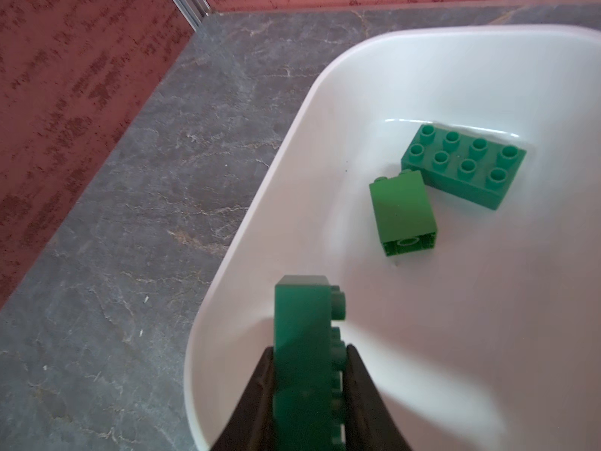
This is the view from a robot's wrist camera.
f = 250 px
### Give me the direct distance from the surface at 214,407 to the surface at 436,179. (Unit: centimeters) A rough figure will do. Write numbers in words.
eighteen centimetres

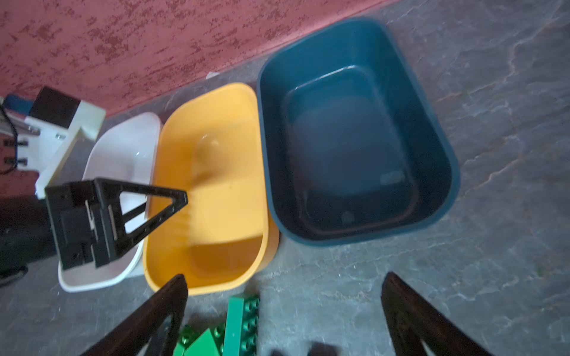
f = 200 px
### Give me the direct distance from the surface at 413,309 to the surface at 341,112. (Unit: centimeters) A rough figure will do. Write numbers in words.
twenty-four centimetres

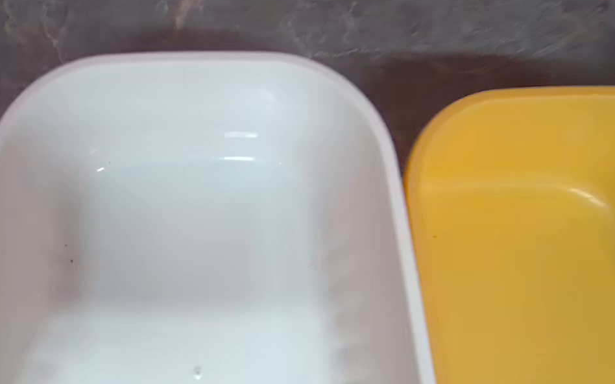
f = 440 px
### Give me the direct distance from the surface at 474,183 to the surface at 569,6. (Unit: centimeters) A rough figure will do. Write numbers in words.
fifteen centimetres

